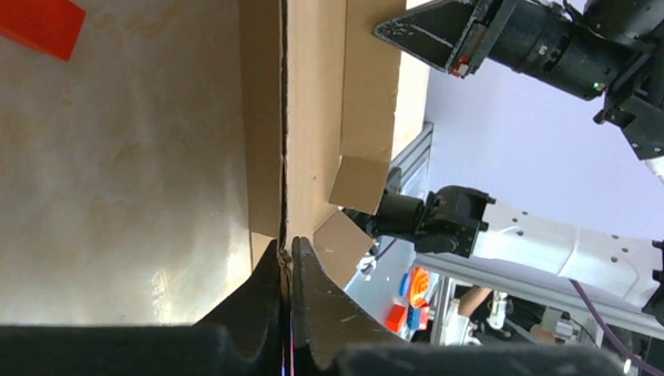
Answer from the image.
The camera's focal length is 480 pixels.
Give me the depth of point [493, 315].
Answer:
1546 millimeters.
What's the depth to point [92, 312]?
Answer:
259 millimeters.
Going by depth from the camera, is point [214, 179] the nearer one relative to point [557, 181]?
Answer:
Yes.
So is point [656, 342] further from the camera than 470 millimeters, would you say?
Answer:
Yes.
I need to know which is nearer the camera, point [343, 323] or point [531, 357].
Answer:
Point [531, 357].
